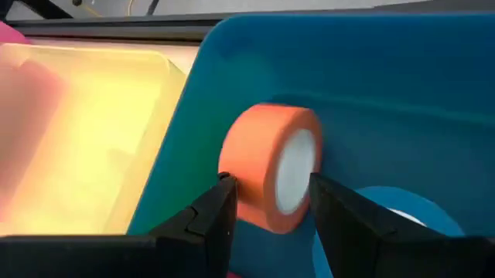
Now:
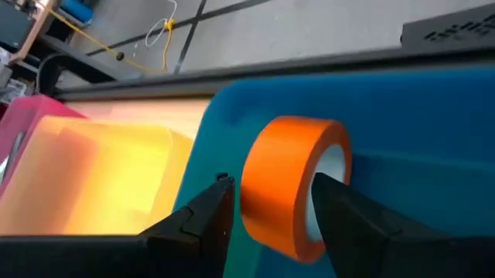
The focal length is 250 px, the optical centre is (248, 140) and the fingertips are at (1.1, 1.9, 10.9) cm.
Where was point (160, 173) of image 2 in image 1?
[149, 109]
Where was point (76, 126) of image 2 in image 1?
[45, 57]
